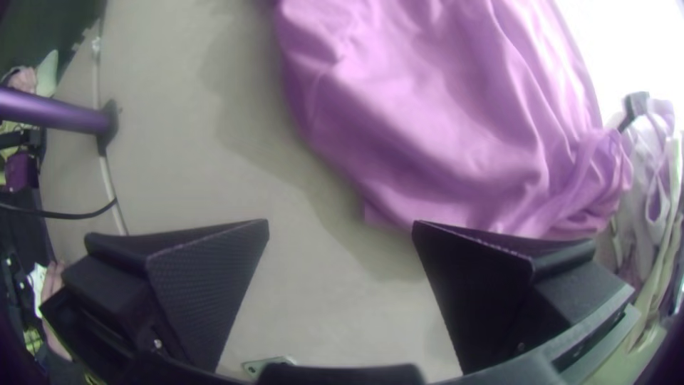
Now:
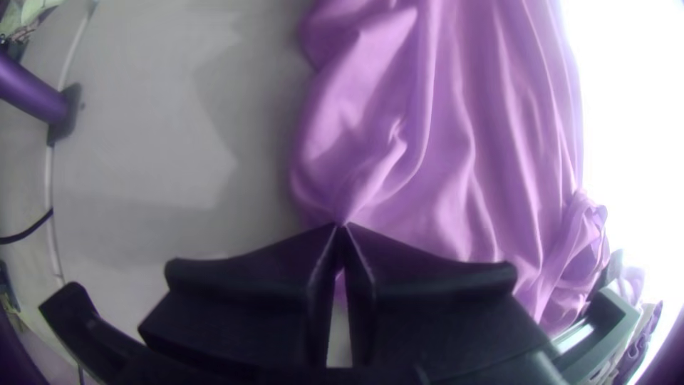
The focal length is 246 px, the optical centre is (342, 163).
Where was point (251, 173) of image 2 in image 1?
[245, 76]
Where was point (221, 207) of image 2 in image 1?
[232, 105]
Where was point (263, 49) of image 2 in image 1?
[231, 10]
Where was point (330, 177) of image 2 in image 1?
[288, 49]
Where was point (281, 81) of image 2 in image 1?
[248, 21]
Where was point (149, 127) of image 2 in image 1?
[174, 88]
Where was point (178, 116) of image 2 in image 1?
[191, 71]
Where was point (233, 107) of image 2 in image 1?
[223, 48]
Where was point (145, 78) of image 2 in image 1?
[162, 65]
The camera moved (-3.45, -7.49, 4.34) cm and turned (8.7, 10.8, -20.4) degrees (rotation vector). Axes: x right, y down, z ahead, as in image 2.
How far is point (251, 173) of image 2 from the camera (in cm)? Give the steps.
Same point in image 1: (245, 76)
Lens distortion: too large to triangulate
Depth: about 12.3 cm
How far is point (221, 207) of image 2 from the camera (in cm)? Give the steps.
Same point in image 1: (232, 105)
Lens distortion: too large to triangulate
Depth: about 11.6 cm
